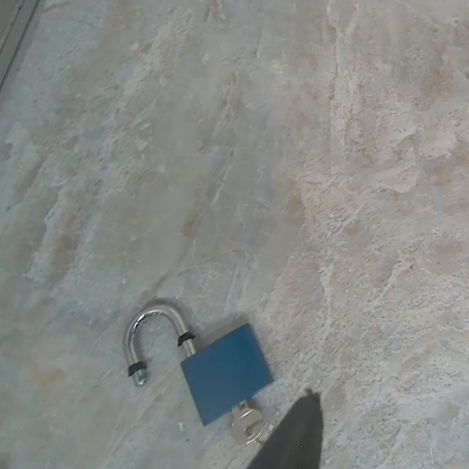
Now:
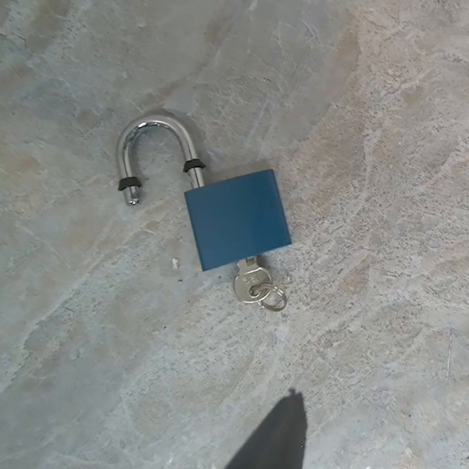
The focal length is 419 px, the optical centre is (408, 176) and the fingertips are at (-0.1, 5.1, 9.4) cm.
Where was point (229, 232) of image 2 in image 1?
[221, 386]
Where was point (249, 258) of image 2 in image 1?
[241, 403]
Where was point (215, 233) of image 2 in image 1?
[209, 391]
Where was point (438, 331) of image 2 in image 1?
[416, 424]
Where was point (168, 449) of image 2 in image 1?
out of view
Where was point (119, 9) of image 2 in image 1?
[115, 232]
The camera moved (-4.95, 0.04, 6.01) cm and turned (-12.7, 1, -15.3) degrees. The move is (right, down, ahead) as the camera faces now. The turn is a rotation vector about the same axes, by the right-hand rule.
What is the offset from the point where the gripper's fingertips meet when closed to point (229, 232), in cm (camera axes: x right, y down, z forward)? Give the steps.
Same point in image 1: (221, 386)
Lens distortion: small
Corrected for the turn = (221, 386) rotated by (12.7, -1, 15.3) degrees = (191, 230)
Parallax in x = 191 − 229 = -38 px
Pixels from centre = 191 − 408 = -217 px
Depth = (focal length × move right − pixels from centre × move ahead) ÷ parallax = (419 × (-4.95) − (-217) × 6.01) ÷ (-38) = (-2074.05 − (-1304.17)) ÷ (-38) = -769.88 ÷ (-38) = 20.3 cm
Right of the camera ≈ -8.7 cm
Down from the camera ≈ 2.5 cm
From the fingertips = (right, down, depth) − fingertips = (-8.7, 2.5, 20.3) − (-0.1, 5.1, 9.4) = (-8.6, -2.6, 10.9) cm
Would closing now pinch that exact spot? no
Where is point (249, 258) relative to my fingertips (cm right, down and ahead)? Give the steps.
Same point in image 1: (241, 403)
Lens distortion: small, but non-square pixels can throw off triangulation
Depth by eye ≈ 22.6 cm
Right of the camera ≈ -8.6 cm
Down from the camera ≈ 4.1 cm
From the fingertips = (right, down, depth) − fingertips = (-8.6, 4.1, 22.6) − (-0.1, 5.1, 9.4) = (-8.5, -1.0, 13.2) cm
Would closing now pinch that exact spot? no
